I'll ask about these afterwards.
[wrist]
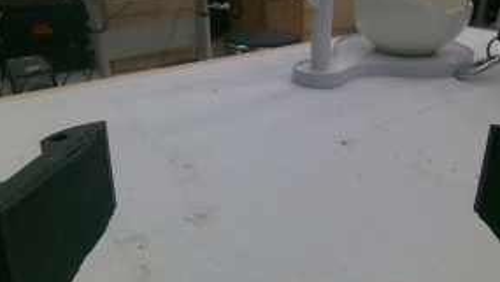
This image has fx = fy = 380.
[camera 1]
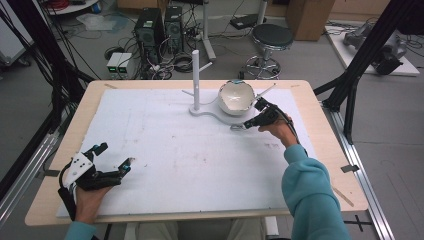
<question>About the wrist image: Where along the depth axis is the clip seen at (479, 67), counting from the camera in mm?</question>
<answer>Approx. 430 millimeters</answer>
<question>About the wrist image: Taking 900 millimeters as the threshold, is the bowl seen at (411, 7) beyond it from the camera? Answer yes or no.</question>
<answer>No</answer>
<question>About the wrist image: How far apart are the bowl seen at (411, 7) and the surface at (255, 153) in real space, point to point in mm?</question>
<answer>Approx. 260 millimeters</answer>
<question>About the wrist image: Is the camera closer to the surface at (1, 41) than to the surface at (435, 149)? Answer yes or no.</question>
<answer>No</answer>
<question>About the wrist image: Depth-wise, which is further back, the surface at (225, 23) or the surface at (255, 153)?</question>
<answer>The surface at (225, 23)</answer>
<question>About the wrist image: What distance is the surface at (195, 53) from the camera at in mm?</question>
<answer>Approx. 2141 millimeters</answer>
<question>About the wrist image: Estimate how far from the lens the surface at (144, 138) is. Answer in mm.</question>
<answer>Approx. 284 millimeters</answer>
